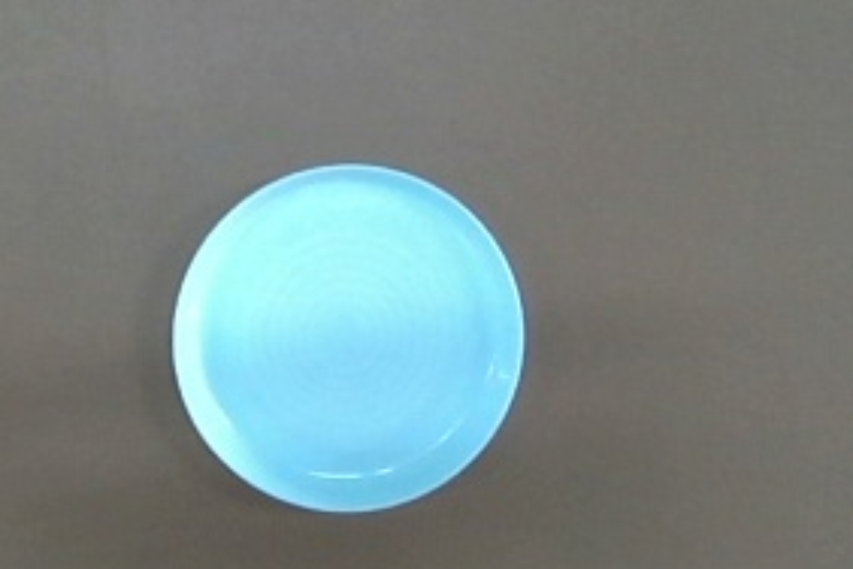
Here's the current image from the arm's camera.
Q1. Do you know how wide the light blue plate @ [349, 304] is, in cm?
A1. Around 18.3 centimeters, I'd say.

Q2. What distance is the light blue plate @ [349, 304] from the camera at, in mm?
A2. 622 millimeters.

